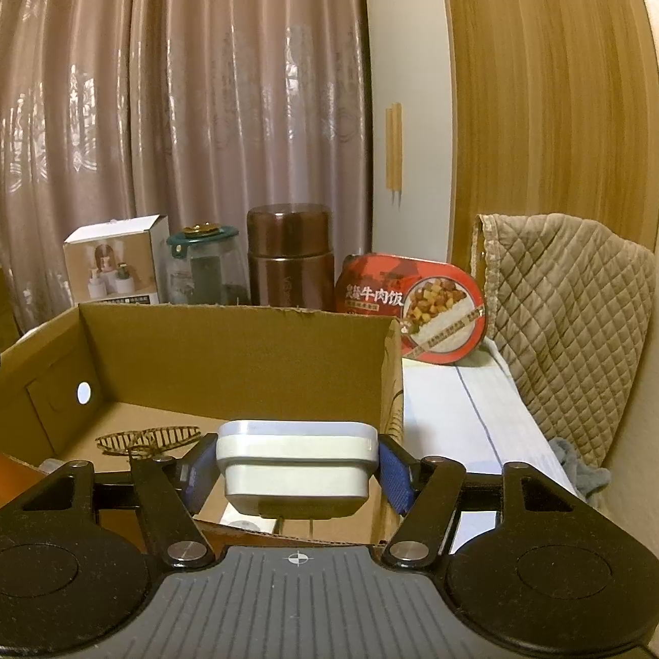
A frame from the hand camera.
Q: Direction in the image for moving the brown striped hair clip to the open cardboard box at (237, 310)? Answer up or down.
A: Up.
Q: Looking at the white square night light, would the open cardboard box at (237, 310) have to come closer to the camera or go farther from it to end up there?
A: Closer.
Q: Horizontal direction for moving the quilted cloth at (568, 325) to the white square night light? (left/right)
A: Left.
Q: Given that the open cardboard box at (237, 310) won't move, must the quilted cloth at (568, 325) go left or right to reach it?
A: Left.
Q: Camera-relative depth: does the white square night light move closer or farther to get to the quilted cloth at (568, 325)?
A: Farther.
Q: Does the brown striped hair clip need to be pushed right or left to be horizontally centred in the photo?
A: Right.
